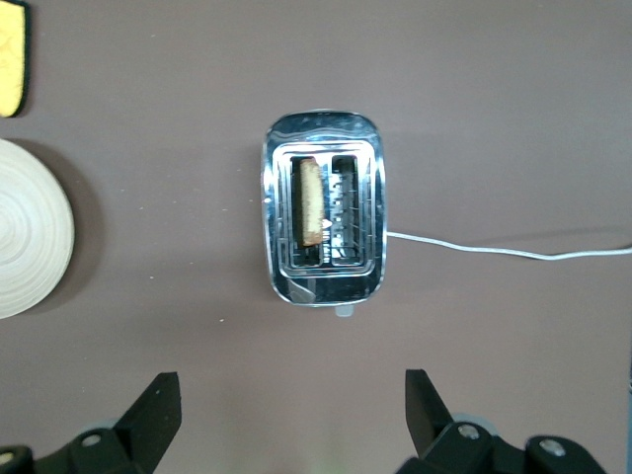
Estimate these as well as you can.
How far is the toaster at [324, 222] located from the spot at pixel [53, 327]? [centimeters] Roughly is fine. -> 54 cm
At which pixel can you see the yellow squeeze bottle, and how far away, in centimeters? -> I don't see any yellow squeeze bottle in this image.
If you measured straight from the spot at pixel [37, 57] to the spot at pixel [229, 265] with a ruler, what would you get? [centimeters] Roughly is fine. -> 46 cm
